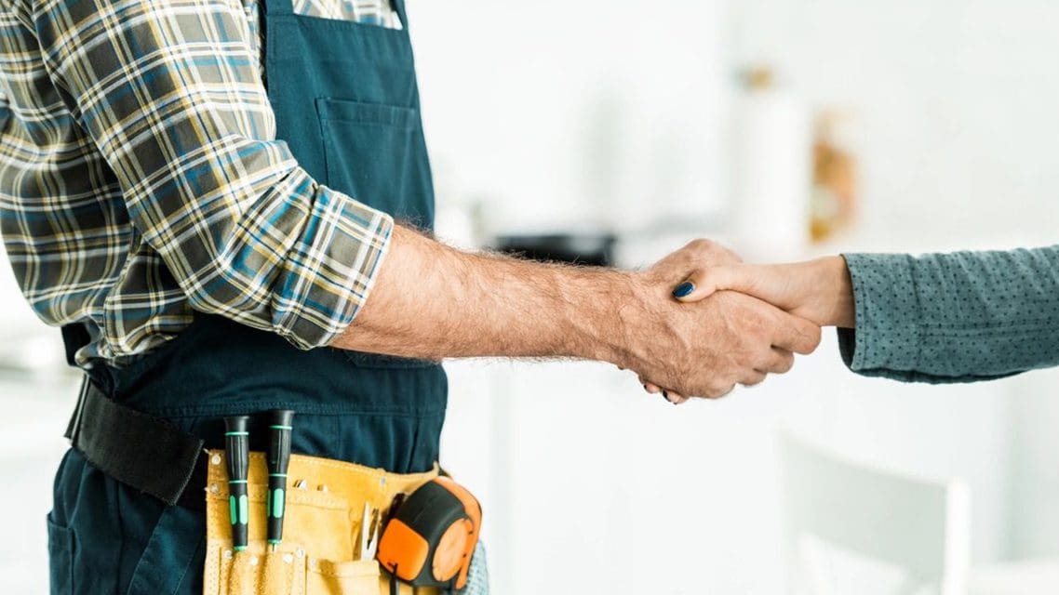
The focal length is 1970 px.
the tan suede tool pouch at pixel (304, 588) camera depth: 165.7 cm
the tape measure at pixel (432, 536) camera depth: 171.8 cm
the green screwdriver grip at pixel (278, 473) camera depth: 163.1 cm
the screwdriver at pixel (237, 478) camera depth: 161.4 cm
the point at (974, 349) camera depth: 187.8 cm
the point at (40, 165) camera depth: 160.3 cm
